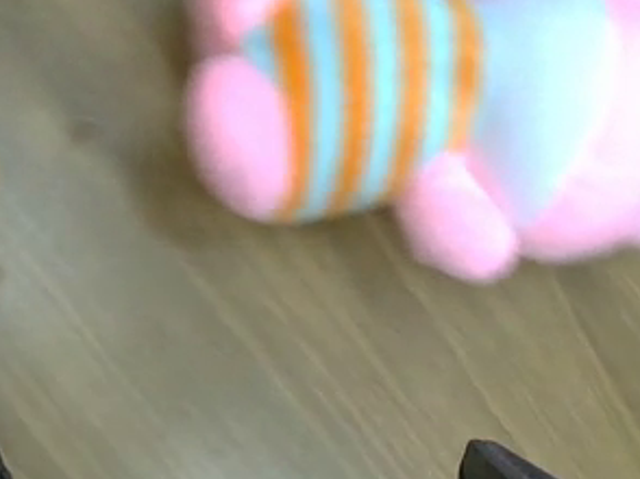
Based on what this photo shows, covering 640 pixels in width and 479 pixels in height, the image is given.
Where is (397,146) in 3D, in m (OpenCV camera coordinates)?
(0.023, -0.027, 0.263)

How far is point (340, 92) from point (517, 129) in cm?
5.8

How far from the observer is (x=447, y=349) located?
0.339m

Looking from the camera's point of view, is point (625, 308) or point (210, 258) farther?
point (625, 308)

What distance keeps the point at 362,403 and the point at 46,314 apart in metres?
0.121

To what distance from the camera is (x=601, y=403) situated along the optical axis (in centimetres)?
37.0

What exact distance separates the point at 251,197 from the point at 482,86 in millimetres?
80

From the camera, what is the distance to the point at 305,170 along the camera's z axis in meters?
0.253

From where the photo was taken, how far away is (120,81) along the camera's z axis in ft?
0.969

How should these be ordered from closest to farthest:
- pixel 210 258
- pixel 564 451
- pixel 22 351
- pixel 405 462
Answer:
pixel 22 351 < pixel 210 258 < pixel 405 462 < pixel 564 451

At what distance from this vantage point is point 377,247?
13.02 inches

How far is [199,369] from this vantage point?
0.295 metres

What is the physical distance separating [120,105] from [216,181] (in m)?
0.068

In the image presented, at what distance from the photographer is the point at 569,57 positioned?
0.268 meters

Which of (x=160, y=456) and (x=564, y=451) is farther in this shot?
(x=564, y=451)

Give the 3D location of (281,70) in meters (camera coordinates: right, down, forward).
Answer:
(-0.011, -0.047, 0.250)

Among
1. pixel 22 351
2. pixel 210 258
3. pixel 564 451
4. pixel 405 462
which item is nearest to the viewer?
pixel 22 351

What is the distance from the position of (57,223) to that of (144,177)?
1.34 inches

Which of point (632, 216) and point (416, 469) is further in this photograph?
point (416, 469)

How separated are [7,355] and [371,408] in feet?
0.442

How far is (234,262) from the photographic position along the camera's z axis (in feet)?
1.001

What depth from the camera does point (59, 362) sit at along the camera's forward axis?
0.902 ft

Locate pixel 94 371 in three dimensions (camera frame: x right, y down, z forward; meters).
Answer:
(-0.076, 0.044, 0.279)
